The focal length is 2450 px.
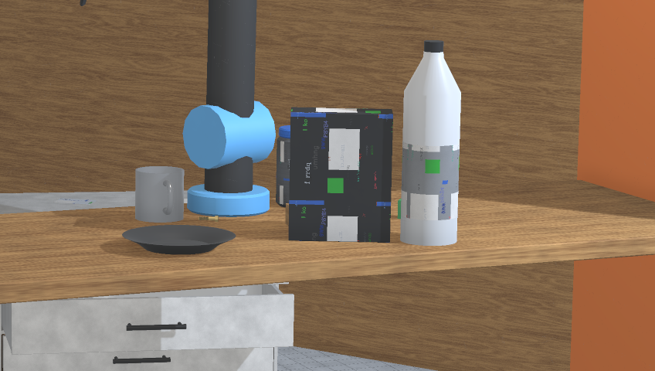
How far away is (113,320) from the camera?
519.0 cm

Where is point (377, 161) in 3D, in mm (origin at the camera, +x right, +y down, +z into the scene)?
(76, -36, 3755)

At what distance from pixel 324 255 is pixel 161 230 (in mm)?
270

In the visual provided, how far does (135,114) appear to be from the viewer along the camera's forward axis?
7180 millimetres

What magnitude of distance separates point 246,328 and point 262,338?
0.042 meters

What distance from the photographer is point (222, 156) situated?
3947 mm

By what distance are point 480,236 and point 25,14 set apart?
3.751m

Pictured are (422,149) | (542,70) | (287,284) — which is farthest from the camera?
(287,284)

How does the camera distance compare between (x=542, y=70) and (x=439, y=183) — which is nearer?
(x=439, y=183)

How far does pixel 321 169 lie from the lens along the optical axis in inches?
147.89

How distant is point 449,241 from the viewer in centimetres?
377.0

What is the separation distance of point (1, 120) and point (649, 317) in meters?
3.612

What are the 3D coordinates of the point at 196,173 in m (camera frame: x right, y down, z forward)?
(-0.379, -0.035, 7.085)

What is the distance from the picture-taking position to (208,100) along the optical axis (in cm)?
398.4

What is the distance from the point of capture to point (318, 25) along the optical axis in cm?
679.0

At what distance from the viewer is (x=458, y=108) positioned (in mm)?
3747

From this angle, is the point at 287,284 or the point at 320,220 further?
the point at 287,284
